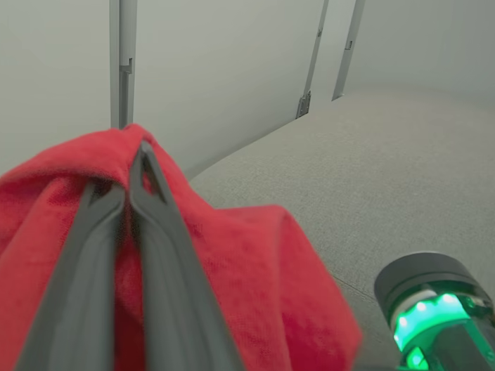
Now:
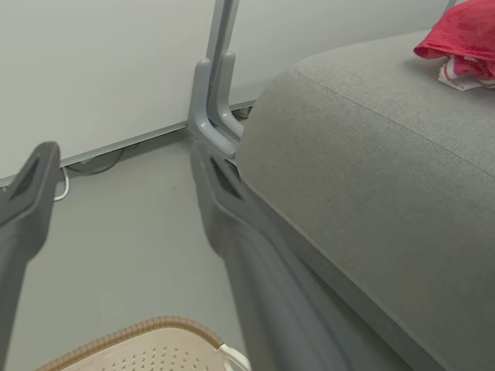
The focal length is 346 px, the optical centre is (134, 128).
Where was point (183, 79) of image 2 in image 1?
hidden
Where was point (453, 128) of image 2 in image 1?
[328, 247]
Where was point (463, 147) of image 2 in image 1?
[339, 267]
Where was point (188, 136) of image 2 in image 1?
hidden
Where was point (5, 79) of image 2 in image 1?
out of view
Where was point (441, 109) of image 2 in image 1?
[315, 228]
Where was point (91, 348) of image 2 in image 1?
out of view
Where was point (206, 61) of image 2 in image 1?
hidden
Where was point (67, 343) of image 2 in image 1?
out of view
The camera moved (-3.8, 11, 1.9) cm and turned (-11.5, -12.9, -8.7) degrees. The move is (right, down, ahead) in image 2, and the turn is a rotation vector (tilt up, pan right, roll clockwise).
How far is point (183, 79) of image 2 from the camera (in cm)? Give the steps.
Same point in image 1: hidden, so can't triangulate
Estimated depth ≈ 76.4 cm
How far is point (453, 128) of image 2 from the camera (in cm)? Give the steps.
Same point in image 1: (328, 247)
Lens distortion: too large to triangulate
Estimated depth ≈ 37.1 cm
